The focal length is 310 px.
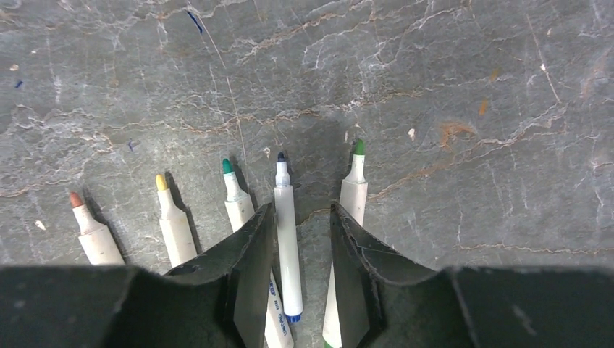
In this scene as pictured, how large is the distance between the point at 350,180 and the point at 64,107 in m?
0.140

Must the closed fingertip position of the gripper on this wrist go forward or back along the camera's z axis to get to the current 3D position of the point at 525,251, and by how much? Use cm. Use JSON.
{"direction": "forward", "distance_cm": 2.0}

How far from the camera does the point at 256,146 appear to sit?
15.3cm

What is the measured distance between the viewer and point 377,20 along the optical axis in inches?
5.77

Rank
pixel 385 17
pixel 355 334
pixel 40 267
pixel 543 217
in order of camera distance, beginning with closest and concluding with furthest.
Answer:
1. pixel 40 267
2. pixel 355 334
3. pixel 385 17
4. pixel 543 217

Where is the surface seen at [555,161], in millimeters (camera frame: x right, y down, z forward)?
(131, -7, 162)

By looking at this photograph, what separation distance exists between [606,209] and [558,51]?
90mm

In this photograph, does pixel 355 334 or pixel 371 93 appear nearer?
pixel 355 334

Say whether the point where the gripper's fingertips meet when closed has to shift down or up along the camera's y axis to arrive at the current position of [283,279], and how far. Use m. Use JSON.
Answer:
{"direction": "down", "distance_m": 0.036}

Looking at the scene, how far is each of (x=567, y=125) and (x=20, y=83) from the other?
0.876 feet

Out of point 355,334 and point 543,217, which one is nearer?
point 355,334

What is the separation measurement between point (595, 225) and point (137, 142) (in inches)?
9.58

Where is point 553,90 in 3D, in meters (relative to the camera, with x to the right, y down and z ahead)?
(0.125, -0.042, 0.156)

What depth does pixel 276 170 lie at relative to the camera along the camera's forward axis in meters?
0.155

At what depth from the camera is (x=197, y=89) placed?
0.484ft

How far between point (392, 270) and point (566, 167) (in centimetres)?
15.0

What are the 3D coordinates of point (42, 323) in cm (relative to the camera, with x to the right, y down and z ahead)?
(-2.6, 1.5, 3.1)

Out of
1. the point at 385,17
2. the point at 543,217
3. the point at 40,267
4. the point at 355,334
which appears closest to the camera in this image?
the point at 40,267

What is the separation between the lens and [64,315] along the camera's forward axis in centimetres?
3.1

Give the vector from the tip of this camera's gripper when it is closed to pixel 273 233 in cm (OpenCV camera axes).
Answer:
(-1.4, 1.2, 0.3)

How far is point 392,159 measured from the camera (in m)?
0.158

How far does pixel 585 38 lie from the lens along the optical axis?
0.502 ft

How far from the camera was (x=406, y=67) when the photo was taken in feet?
0.494

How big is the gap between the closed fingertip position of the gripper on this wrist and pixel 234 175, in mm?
36

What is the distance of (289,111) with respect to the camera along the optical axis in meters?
0.151

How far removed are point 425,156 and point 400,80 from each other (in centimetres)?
4.0

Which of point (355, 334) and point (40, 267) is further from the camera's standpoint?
point (355, 334)
